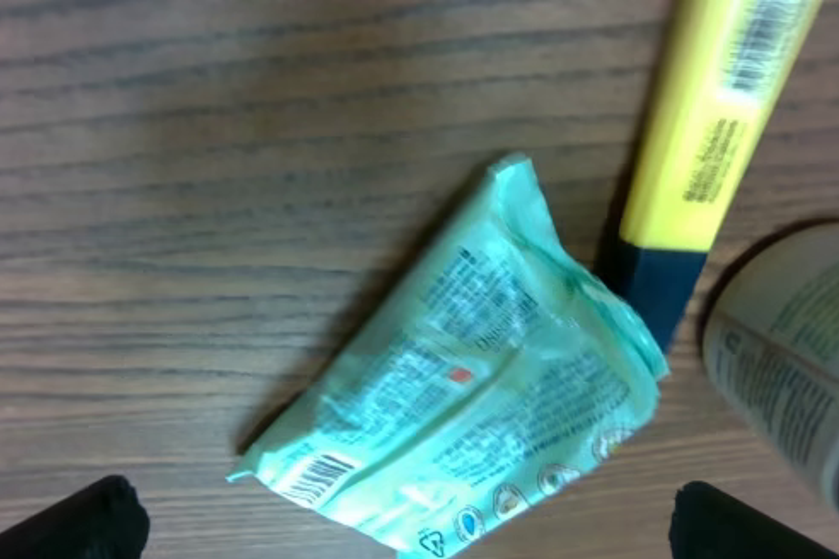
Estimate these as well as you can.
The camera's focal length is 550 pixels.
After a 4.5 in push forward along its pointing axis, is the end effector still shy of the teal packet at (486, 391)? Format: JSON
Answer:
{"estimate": false}
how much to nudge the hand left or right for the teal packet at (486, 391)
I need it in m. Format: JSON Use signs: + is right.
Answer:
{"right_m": 0.020}
